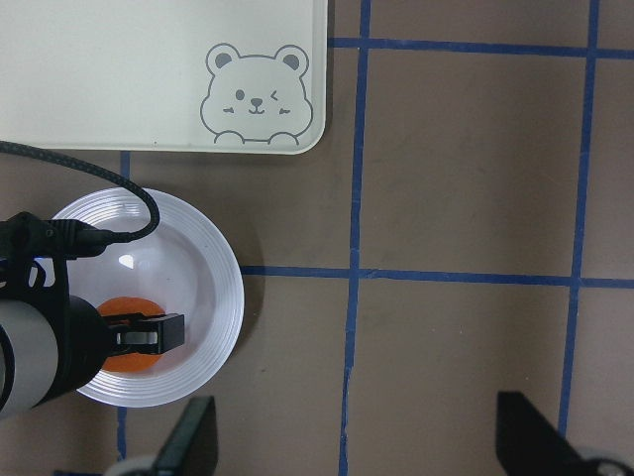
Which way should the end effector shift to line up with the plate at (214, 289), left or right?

Left.

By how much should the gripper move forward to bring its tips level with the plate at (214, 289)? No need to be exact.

Roughly 308 millimetres.

